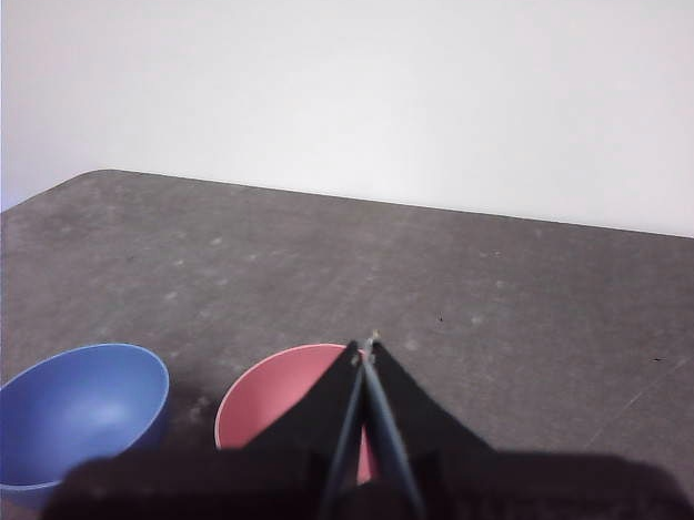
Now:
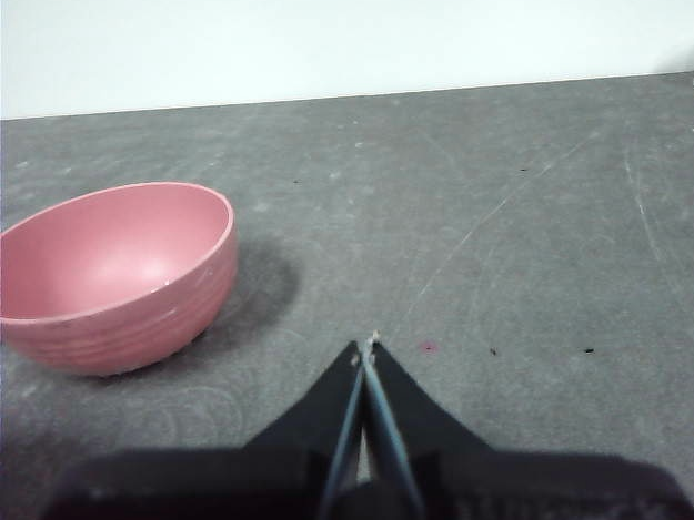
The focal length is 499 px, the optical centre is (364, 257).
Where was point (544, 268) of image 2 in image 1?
hidden
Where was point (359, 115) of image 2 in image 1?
[501, 243]
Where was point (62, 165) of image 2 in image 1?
[248, 250]
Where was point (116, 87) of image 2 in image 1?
[292, 171]
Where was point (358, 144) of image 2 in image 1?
[499, 283]
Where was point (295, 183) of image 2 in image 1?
[441, 321]
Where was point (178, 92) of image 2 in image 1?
[342, 184]
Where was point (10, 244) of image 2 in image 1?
[243, 387]
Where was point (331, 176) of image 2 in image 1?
[473, 321]
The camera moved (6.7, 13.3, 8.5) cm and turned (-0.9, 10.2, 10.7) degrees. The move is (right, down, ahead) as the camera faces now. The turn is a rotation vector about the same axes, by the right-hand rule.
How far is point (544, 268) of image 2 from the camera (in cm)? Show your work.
Same point in image 1: hidden, so can't triangulate
Depth ≈ 34.8 cm
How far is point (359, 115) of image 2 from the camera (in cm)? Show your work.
Same point in image 1: (501, 243)
Lens distortion: small
Without the rotation = (501, 243) rotated by (0.9, -10.2, -10.7) degrees = (404, 219)
Parallax in y = 219 − 115 = 104 px
Pixels from centre = 219 − 257 = -38 px
Depth = (focal length × move down − pixels from centre × move ahead) ÷ parallax = (499 × 13.3 − (-38) × 8.5) ÷ 104 = (6636.7 − (-323)) ÷ 104 = 6959.7 ÷ 104 = 66.9 cm
